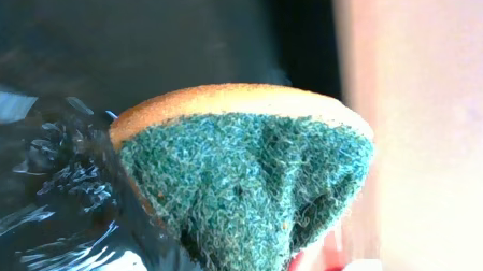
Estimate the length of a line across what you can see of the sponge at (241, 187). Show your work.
Real size ~ 4.1 cm
Opposite edges: (175, 238), (329, 122)
Apparent size = sqrt((329 - 175)**2 + (238 - 122)**2) = 193 px
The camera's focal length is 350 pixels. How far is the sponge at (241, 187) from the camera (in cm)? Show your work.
Depth = focal length * real size / apparent size = 350 * 4.1 / 193 = 7.4 cm
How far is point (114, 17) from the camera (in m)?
0.108
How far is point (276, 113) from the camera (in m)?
0.073
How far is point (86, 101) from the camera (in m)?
0.105
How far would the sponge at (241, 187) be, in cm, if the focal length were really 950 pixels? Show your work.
Depth = focal length * real size / apparent size = 950 * 4.1 / 193 = 20.2 cm
